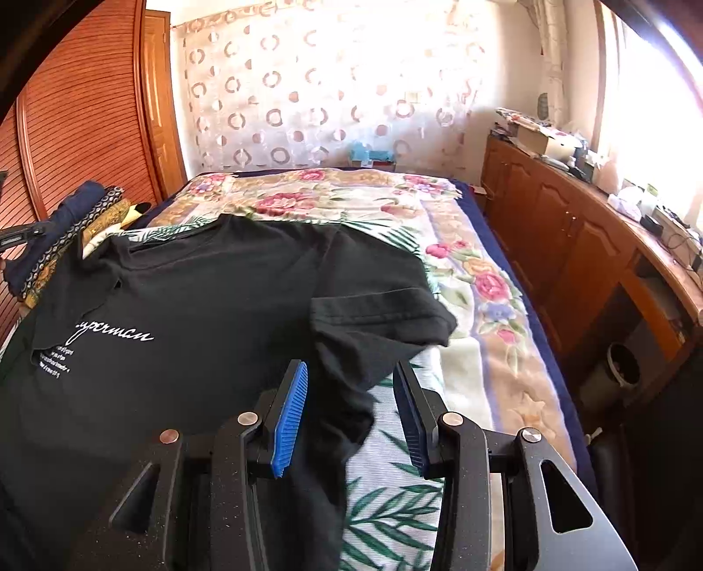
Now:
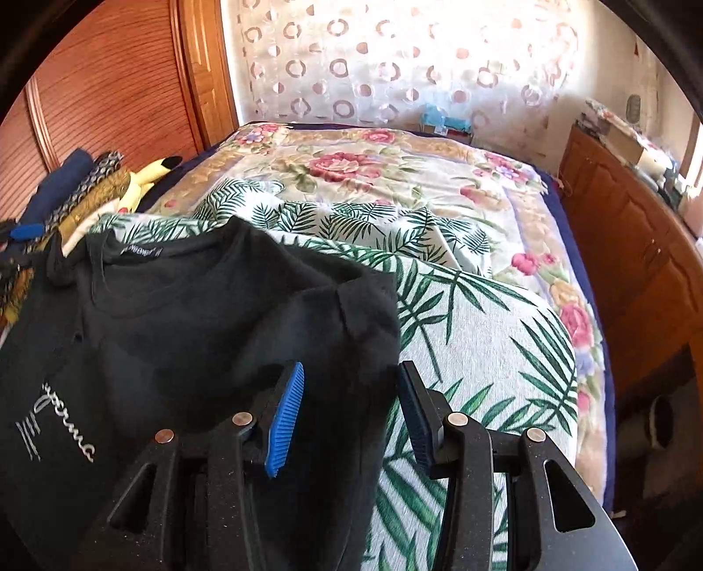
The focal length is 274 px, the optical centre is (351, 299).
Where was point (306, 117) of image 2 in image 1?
[247, 166]
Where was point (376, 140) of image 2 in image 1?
[309, 179]
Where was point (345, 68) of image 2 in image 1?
[279, 117]
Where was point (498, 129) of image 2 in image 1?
[419, 154]
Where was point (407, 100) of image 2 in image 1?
[335, 140]
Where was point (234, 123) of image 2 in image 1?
[183, 177]
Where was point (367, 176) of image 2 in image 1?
[303, 208]
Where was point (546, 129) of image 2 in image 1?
[462, 144]
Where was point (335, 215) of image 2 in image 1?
hidden
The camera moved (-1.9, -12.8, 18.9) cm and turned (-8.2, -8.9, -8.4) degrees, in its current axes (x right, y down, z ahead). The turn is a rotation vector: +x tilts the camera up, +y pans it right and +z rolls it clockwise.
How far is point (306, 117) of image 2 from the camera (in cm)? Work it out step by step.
Same point in image 1: (247, 166)
Lens distortion: too large to triangulate
Depth ≈ 157.0 cm
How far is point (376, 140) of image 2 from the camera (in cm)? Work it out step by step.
Same point in image 1: (309, 179)
Lens distortion: too large to triangulate
Depth ≈ 90.4 cm
